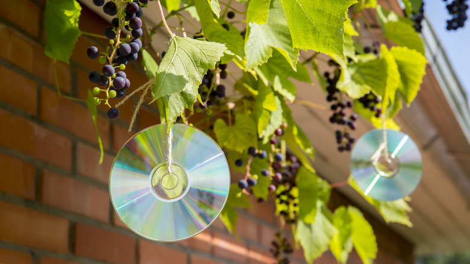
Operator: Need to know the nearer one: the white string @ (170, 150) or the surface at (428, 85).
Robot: the white string @ (170, 150)
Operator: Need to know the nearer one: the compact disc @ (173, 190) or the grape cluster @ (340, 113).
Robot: the compact disc
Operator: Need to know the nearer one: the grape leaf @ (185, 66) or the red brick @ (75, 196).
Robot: the grape leaf
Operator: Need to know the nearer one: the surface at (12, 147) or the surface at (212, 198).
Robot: the surface at (212, 198)
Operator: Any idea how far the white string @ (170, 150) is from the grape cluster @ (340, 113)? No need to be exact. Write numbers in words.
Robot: five hundred forty-five millimetres
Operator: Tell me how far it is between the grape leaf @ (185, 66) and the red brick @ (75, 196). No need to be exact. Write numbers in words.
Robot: four hundred forty-two millimetres
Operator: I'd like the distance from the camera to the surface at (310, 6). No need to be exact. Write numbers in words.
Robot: seven hundred forty-three millimetres
